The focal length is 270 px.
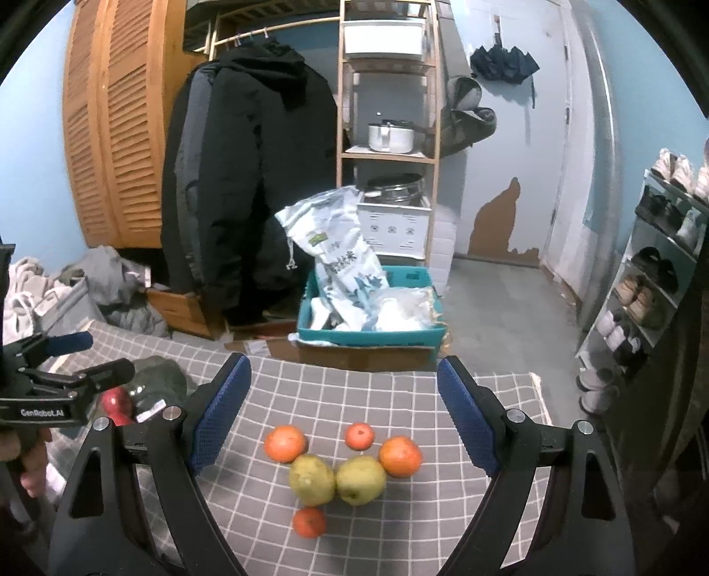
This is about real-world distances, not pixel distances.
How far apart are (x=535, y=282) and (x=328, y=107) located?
1516 mm

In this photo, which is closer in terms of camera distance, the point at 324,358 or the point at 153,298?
the point at 324,358

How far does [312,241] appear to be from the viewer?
2.010 feet

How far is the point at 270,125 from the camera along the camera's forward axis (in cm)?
59.3

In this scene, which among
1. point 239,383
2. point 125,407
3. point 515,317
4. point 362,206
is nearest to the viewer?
point 239,383

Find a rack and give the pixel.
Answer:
(652, 288)

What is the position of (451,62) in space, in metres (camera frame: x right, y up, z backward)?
(0.332, 0.686, -0.577)

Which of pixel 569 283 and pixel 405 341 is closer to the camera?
pixel 405 341

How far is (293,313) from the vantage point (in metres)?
1.021

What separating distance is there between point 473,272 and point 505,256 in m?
0.329

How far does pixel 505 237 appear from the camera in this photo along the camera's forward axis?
5.001 ft

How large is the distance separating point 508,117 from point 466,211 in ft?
2.148

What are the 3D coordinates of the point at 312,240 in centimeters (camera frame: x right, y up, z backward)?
(-7.0, 10.5, -61.3)

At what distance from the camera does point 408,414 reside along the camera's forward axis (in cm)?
41.3

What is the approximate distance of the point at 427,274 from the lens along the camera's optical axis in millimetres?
772

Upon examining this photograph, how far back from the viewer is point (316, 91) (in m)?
0.753

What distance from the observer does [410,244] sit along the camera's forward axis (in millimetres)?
810

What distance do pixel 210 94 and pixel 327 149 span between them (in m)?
0.402
